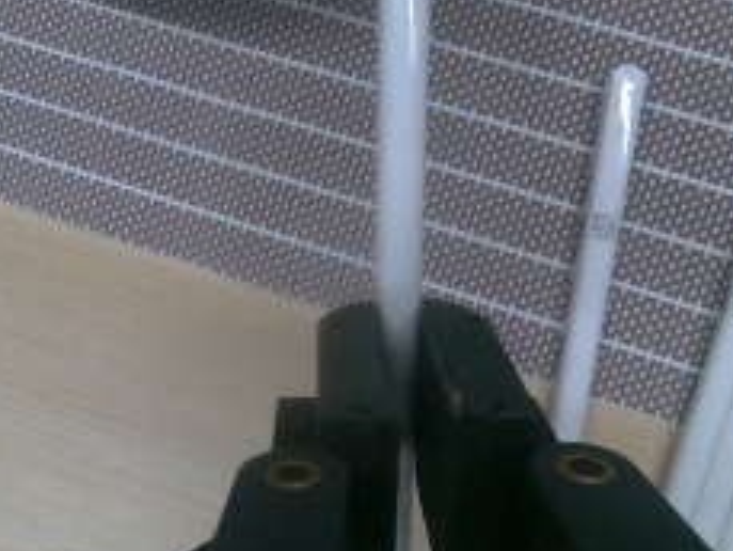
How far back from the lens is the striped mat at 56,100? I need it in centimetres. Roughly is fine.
17 centimeters, roughly.
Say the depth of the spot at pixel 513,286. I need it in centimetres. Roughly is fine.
It's about 16 centimeters away.
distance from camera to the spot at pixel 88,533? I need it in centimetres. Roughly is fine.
Somewhere near 17 centimeters.
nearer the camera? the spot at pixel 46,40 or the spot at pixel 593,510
The spot at pixel 593,510 is closest.
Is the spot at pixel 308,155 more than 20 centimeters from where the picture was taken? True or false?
False.
